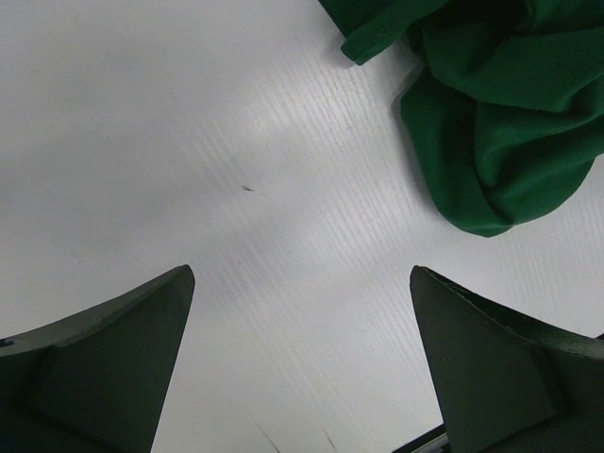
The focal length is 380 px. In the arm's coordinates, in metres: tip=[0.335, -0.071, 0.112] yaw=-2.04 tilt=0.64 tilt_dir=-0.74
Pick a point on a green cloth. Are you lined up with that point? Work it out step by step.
Green cloth: pixel (502, 110)
Where the gripper would land if lowered straight down: (269, 218)
Error right in the image ≈ 0.117 m
Error up in the image ≈ 0.065 m
Image right, in the arm's axes = (cos(yaw), sin(yaw)) = (cos(-2.04), sin(-2.04)) = (-0.452, -0.892)
Image up, in the arm's axes = (-sin(yaw), cos(yaw)) = (0.892, -0.452)
Move = error right * image right + error up * image up = 0.117 * (-0.452, -0.892) + 0.065 * (0.892, -0.452) = (0.005, -0.134) m
Goal = tip + move = (0.335, -0.071) + (0.005, -0.134) = (0.340, -0.205) m
Length of the move = sqrt(0.005^2 + (-0.134)^2) = 0.134 m
Lined up (within 0.02 m)? 0.134 >= 0.02, so no
